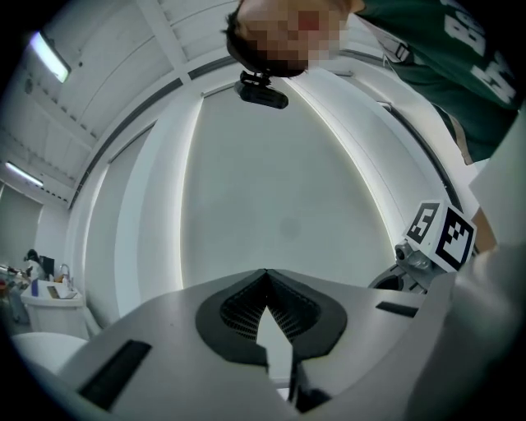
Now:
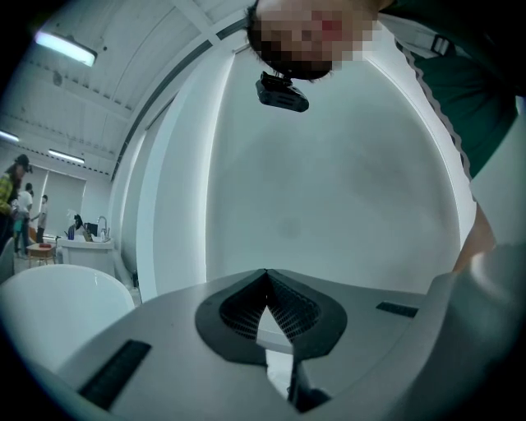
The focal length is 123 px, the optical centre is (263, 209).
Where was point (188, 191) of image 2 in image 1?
[163, 277]
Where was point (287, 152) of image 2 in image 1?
[249, 246]
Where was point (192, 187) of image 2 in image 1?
[165, 271]
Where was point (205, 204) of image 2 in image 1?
[179, 283]
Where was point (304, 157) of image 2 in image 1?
[264, 252]
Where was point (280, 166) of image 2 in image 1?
[244, 259]
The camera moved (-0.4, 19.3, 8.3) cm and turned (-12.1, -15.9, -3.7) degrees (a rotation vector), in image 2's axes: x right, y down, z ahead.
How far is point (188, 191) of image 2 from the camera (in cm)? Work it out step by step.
Match in image 1: (163, 277)
Lens distortion: too large to triangulate
Estimated depth ≈ 37.3 cm
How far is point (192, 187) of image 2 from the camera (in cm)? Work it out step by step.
Match in image 1: (165, 271)
Lens distortion: too large to triangulate
Estimated depth ≈ 38.7 cm
